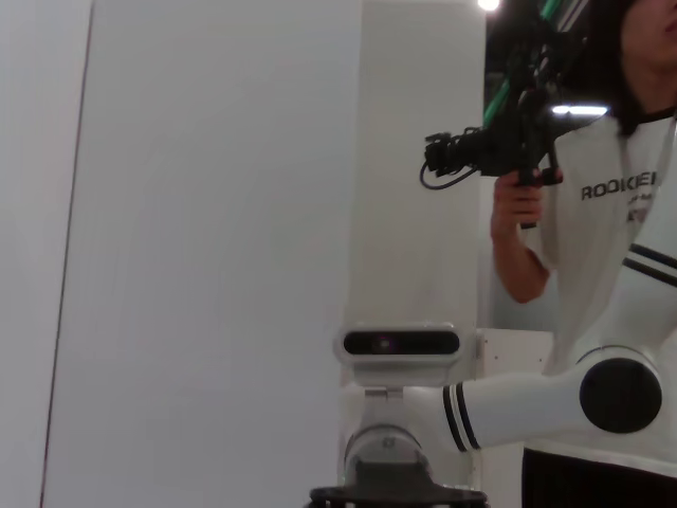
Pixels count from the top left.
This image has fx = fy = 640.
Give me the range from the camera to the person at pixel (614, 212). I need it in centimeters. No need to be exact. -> about 109 centimeters
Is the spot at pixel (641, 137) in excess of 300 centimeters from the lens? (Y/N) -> N
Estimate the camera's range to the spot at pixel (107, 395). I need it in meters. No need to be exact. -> about 0.88 meters
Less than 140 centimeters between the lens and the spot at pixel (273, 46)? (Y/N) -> Y
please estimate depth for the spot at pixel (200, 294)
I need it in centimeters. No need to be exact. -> about 90 centimeters
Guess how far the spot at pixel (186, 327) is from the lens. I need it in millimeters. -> about 894 millimeters
